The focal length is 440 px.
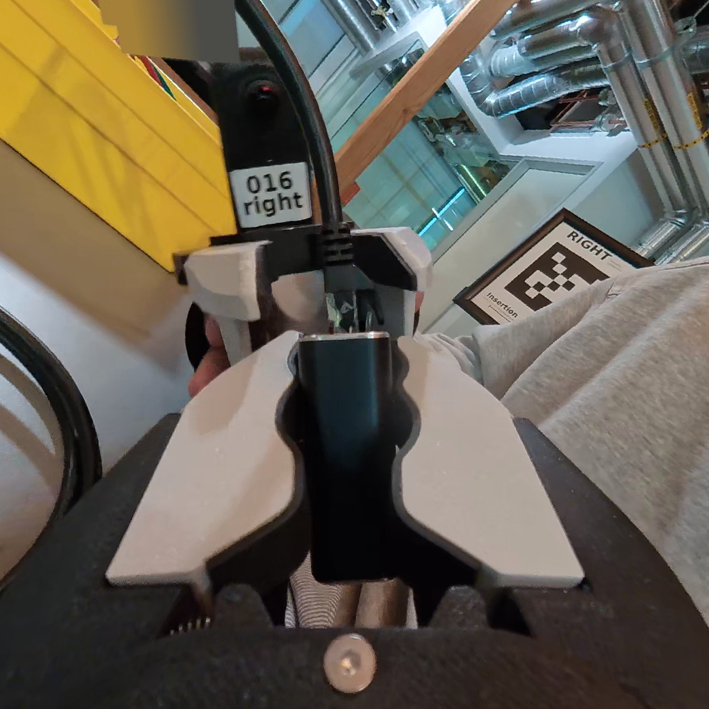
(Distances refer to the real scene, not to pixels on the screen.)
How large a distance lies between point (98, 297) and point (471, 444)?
238mm

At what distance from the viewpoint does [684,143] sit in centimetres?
240.1

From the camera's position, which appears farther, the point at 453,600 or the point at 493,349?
the point at 493,349

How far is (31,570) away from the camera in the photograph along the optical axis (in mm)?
63

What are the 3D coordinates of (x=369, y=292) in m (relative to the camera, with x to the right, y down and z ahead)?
(0.006, -0.022, 0.159)

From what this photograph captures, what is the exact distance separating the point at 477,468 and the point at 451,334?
3.396 m

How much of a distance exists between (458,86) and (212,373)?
4538 millimetres

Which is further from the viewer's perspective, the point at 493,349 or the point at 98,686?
the point at 493,349

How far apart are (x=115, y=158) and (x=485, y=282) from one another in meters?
0.728

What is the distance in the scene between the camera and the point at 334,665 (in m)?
0.050

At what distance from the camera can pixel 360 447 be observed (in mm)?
96

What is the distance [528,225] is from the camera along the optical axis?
3.446m

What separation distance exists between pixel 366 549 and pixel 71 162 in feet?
1.132

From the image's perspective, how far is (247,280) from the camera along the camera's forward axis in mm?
115

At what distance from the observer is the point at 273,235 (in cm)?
19.8

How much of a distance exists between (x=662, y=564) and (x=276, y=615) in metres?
0.141

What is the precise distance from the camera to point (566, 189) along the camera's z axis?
10.912ft

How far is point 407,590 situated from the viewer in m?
0.254

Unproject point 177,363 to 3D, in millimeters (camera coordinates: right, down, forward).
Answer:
(-104, 6, 258)

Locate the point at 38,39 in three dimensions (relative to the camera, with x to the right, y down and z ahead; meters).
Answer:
(-0.198, -0.196, 0.280)
